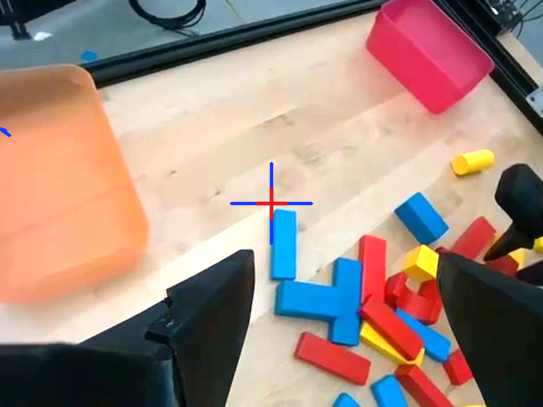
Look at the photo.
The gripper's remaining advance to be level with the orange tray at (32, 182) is 22.6 cm.
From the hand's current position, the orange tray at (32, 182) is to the left.
